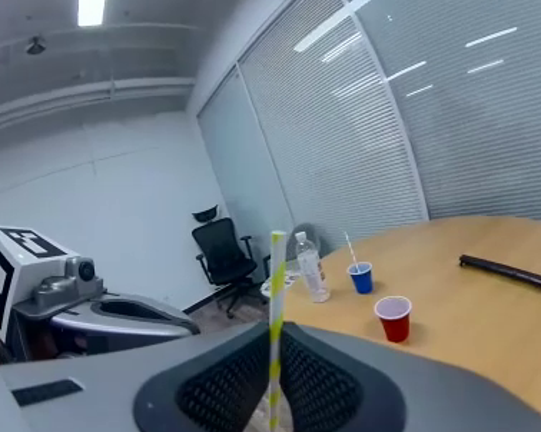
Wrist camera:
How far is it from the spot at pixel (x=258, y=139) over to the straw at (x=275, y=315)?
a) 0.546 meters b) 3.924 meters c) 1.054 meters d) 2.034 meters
d) 2.034 meters

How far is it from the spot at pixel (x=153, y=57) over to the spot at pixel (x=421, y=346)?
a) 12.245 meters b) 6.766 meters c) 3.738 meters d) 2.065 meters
c) 3.738 meters

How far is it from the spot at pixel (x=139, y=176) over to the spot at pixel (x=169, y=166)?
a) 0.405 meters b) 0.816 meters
a) 0.405 meters

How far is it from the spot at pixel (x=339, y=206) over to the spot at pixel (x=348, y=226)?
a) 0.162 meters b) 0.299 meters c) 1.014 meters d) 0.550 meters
a) 0.162 meters

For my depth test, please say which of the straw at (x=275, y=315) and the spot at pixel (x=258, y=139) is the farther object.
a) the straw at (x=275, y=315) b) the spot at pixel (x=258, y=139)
b) the spot at pixel (x=258, y=139)

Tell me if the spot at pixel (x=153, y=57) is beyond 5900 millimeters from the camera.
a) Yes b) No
b) No

